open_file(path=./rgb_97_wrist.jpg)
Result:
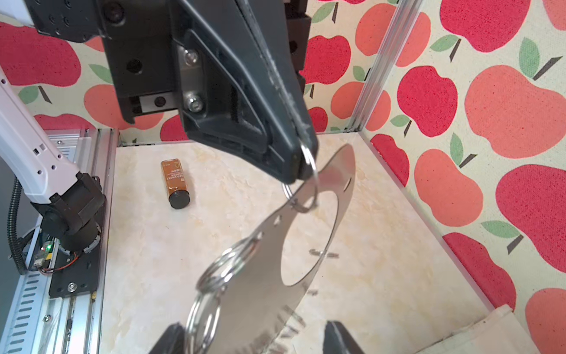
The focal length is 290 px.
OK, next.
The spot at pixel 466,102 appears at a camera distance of 675 millimetres.
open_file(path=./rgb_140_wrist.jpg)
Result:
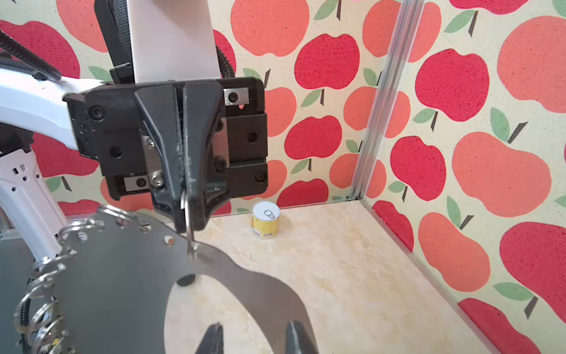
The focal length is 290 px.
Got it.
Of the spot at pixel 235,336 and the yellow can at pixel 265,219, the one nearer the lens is the spot at pixel 235,336.
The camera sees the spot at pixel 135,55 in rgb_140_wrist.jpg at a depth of 152 millimetres.
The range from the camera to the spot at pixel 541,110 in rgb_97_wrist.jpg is 558 millimetres.
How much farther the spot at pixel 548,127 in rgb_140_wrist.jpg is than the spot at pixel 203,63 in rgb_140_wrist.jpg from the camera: 381 millimetres.
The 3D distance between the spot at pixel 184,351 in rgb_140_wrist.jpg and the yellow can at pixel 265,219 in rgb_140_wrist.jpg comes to 332 millimetres.
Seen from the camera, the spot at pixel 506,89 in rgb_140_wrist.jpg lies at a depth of 603 millimetres.
